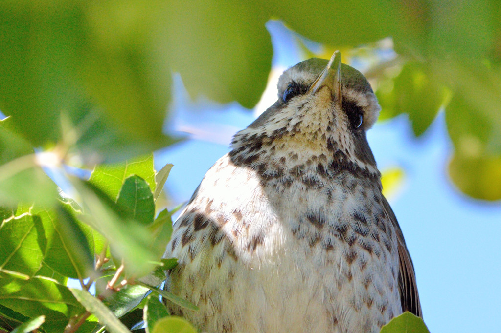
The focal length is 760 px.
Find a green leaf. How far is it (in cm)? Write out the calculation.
Location: (117, 229)
Opposite edges: (74, 179), (151, 269)
Apparent size = √((151 − 74)² + (269 − 179)²) = 118 px
Real size ≈ 3.5 cm
Distance = focal length × real size / apparent size = 760 × 3.5 / 118 = 22.5 cm
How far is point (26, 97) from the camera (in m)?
0.213
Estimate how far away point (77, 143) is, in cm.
23.5
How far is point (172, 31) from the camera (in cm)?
21.8
